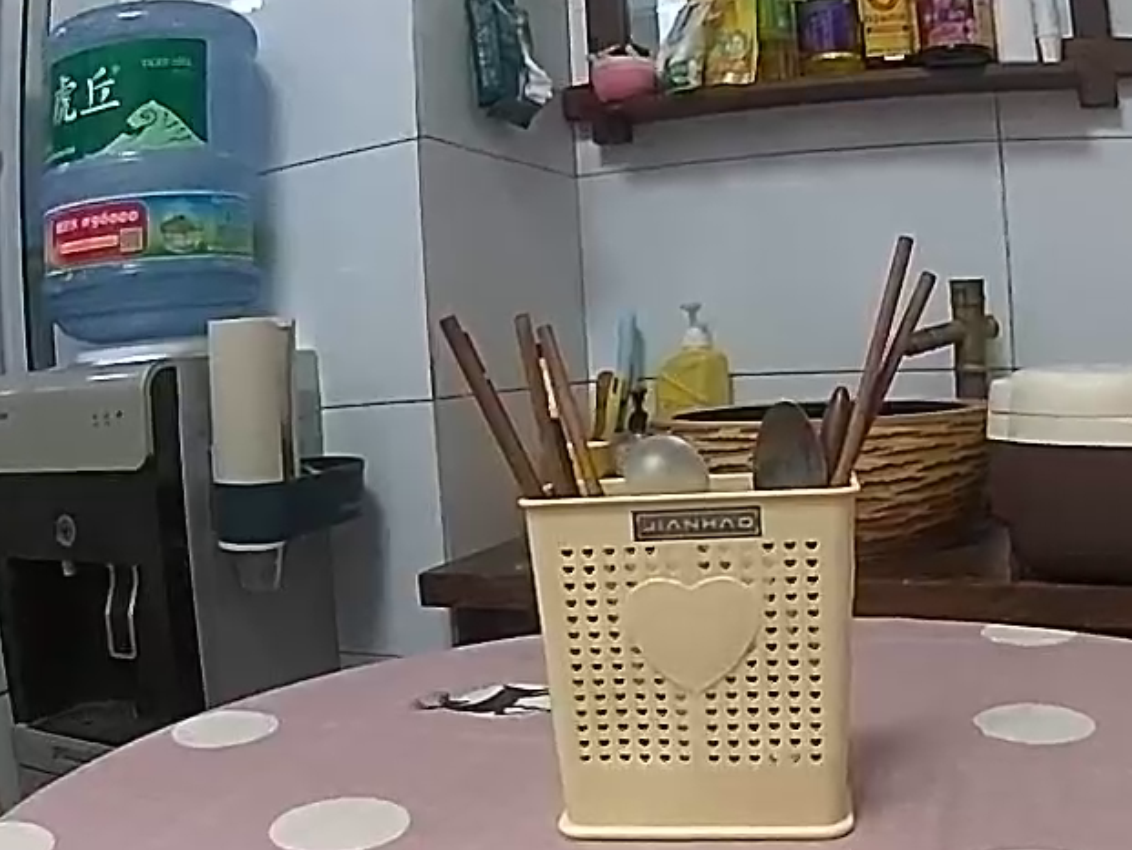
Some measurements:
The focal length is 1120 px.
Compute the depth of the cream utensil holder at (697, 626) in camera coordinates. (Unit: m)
~0.471 metres

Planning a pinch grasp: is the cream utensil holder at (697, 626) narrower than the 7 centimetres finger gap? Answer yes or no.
No

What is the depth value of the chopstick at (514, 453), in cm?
~47.4 centimetres

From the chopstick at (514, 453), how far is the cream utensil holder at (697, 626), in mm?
~106 millimetres

